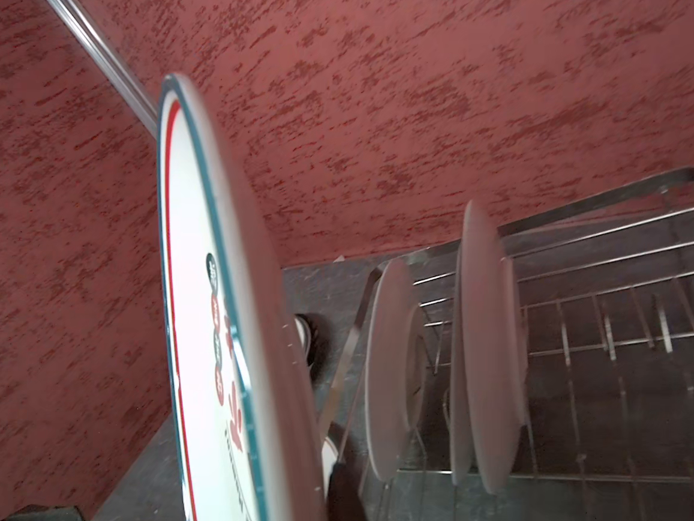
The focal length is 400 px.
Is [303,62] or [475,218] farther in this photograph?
[303,62]

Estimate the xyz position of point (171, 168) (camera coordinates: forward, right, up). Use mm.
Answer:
(160, -73, 35)

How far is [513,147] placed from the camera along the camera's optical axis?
0.527 meters

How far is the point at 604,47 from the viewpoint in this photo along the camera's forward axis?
1.379ft

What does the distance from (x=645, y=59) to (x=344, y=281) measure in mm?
486

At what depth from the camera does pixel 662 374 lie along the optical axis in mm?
354

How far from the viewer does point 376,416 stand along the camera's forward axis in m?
0.294

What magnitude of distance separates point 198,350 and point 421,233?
21.35 inches

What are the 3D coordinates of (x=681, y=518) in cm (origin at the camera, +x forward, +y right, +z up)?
(28.4, 21.4, -15.6)

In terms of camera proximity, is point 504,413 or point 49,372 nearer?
point 504,413

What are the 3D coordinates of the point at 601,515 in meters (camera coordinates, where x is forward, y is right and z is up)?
(0.305, 0.177, -0.169)

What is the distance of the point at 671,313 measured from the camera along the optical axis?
0.388 meters

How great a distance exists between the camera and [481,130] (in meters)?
0.530

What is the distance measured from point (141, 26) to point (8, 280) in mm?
460

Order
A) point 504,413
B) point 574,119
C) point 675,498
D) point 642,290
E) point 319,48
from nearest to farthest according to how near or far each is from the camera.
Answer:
point 504,413
point 675,498
point 642,290
point 574,119
point 319,48

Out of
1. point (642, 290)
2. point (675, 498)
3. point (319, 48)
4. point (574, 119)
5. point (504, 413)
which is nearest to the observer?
point (504, 413)

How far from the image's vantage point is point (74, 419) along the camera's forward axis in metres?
0.662

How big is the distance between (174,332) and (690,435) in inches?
14.25

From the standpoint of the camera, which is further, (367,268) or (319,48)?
(367,268)

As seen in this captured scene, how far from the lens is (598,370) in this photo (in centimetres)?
38.3

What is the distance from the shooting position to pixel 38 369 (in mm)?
630

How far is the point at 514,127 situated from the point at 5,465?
34.23 inches

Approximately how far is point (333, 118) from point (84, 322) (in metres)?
0.552
